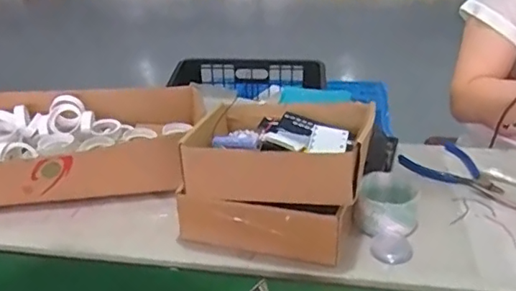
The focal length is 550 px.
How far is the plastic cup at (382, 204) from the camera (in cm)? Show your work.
Opposite edges: (355, 204), (417, 204)
Physical size ≈ 8.2 cm
Size in pixels = 417 − 355 = 62 px
Depth = focal length × physical size ÷ size in pixels = 550 × 8.2 ÷ 62 = 72.7 cm
